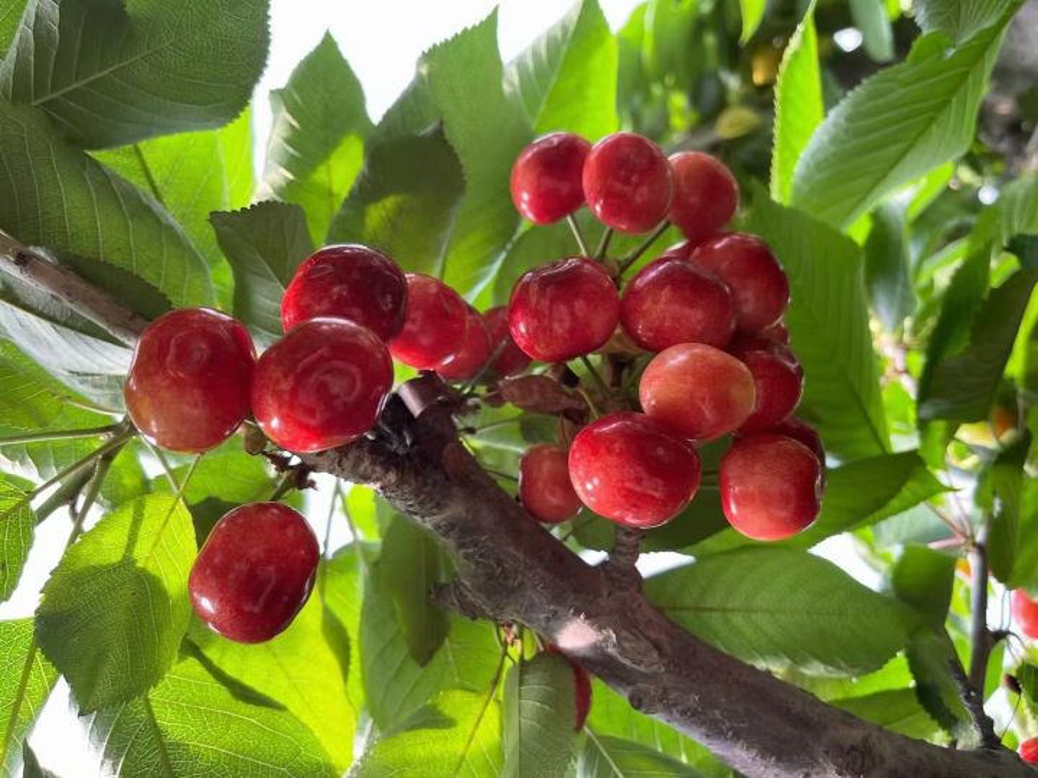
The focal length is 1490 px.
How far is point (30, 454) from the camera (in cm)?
32.1
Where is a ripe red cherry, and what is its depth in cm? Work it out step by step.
Pixel: (191, 379)
Endpoints: (166, 447), (215, 311)
Span in pixels = √((215 − 166)² + (447 − 311)²) = 145 px
Actual span ≈ 2.3 cm
Distance from the camera = focal length × actual span ÷ span in pixels = 1490 × 2.3 ÷ 145 = 23.6 cm
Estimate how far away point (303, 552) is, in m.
0.254
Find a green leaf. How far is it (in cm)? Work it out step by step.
Pixel: (782, 611)
Endpoints: (646, 582), (906, 637)
Span in pixels = √((906 − 646)² + (637 − 582)²) = 266 px
Actual span ≈ 5.9 cm
Distance from the camera = focal length × actual span ÷ span in pixels = 1490 × 5.9 ÷ 266 = 33.0 cm
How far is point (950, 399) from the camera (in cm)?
36.7
